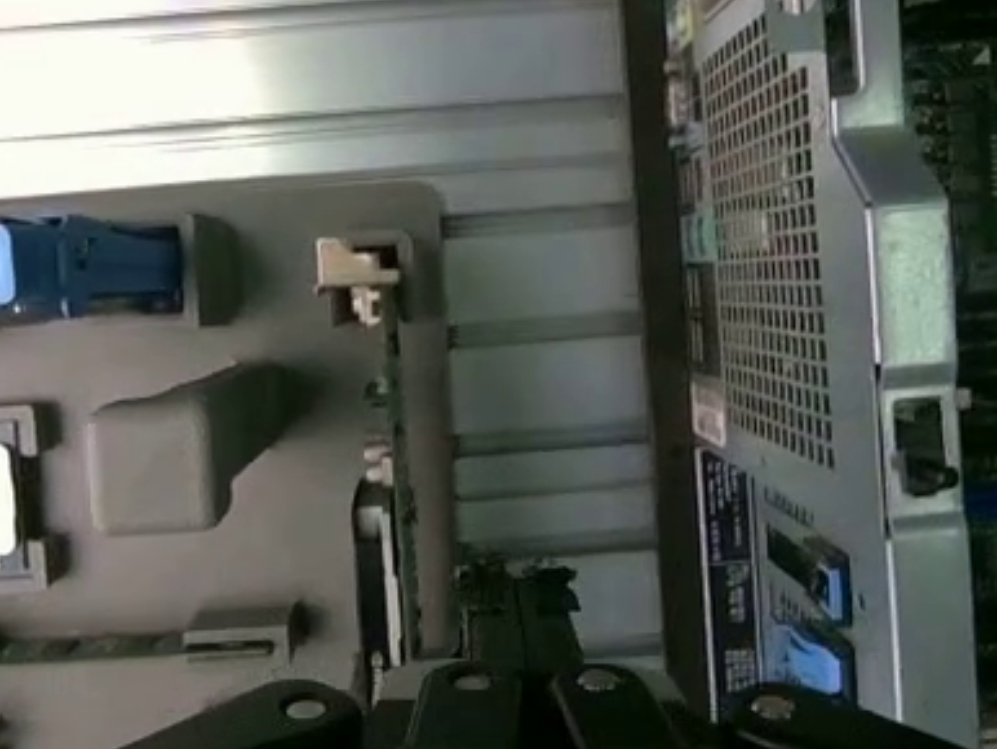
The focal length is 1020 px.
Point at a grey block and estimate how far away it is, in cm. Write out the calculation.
Pixel: (169, 450)
Endpoints: (175, 389), (215, 525)
Span in the image = √((215 - 175)² + (525 - 389)²) = 142 px
True span ≈ 3.2 cm
Depth = focal length × true span / span in the image = 1020 × 3.2 / 142 = 23.0 cm
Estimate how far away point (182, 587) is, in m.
0.363
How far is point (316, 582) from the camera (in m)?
0.365
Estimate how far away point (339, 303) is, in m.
0.325
